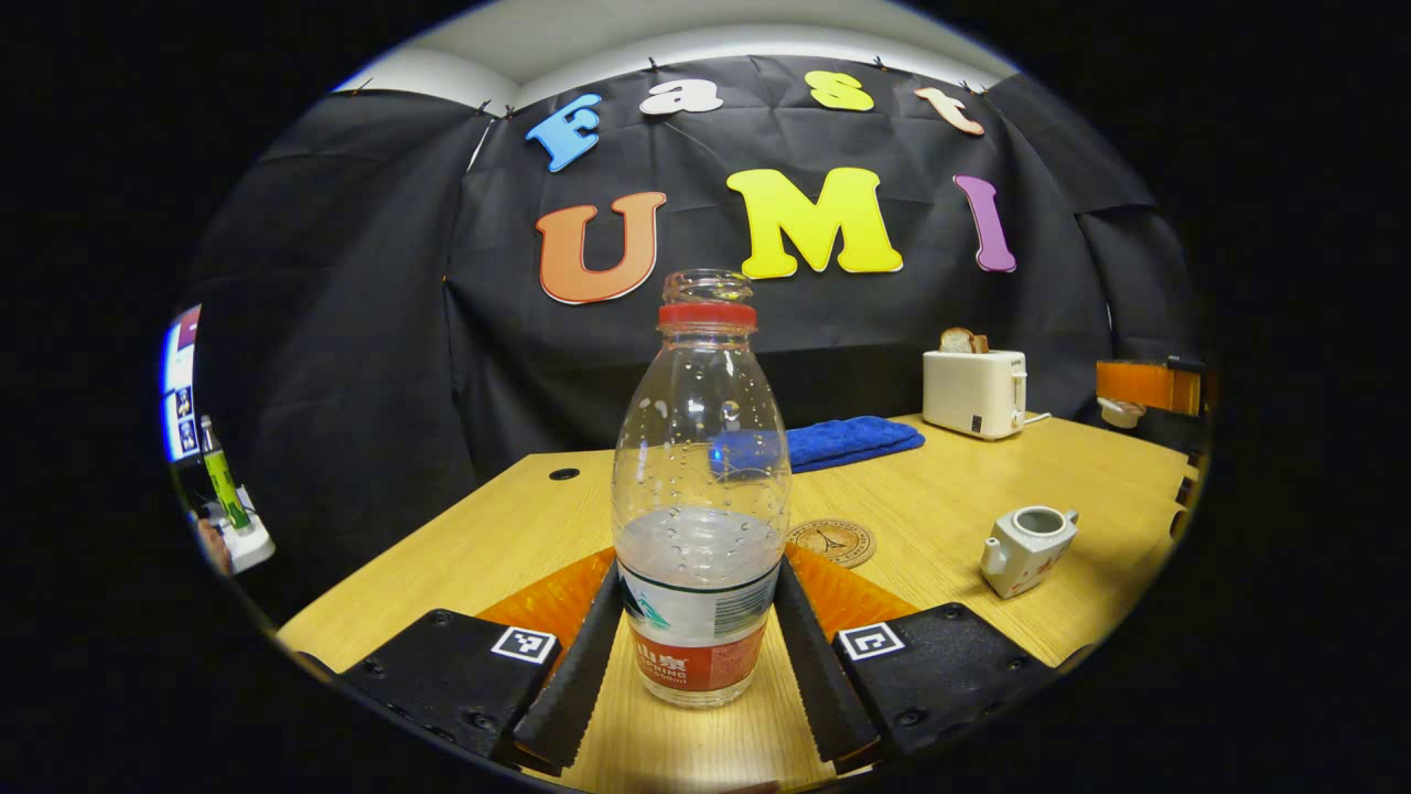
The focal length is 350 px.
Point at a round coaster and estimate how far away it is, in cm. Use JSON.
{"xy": [835, 538], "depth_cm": 26.0}
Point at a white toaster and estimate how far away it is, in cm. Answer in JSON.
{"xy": [972, 382], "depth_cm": 44.8}
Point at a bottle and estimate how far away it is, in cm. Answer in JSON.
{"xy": [702, 475], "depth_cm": 9.3}
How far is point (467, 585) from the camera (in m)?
0.205
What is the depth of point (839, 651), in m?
0.062
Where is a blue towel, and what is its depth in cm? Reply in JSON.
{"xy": [854, 439], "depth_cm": 45.2}
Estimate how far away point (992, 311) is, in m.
0.545
